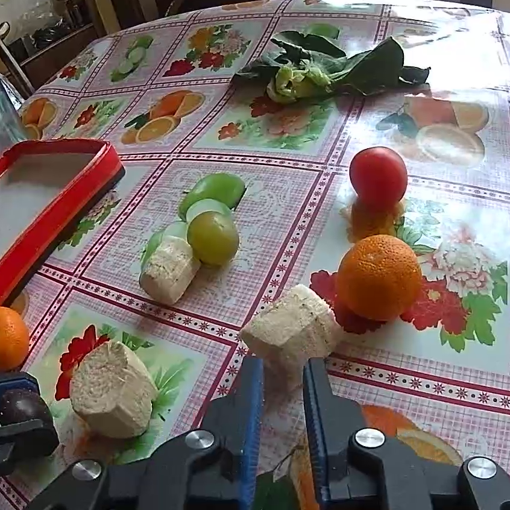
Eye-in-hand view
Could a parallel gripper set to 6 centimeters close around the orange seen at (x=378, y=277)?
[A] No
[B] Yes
B

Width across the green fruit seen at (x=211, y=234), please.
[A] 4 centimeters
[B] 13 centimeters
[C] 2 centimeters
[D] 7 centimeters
C

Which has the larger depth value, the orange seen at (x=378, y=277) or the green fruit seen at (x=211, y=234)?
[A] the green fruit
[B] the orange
A

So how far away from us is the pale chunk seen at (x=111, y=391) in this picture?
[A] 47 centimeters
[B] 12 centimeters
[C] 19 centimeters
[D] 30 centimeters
B

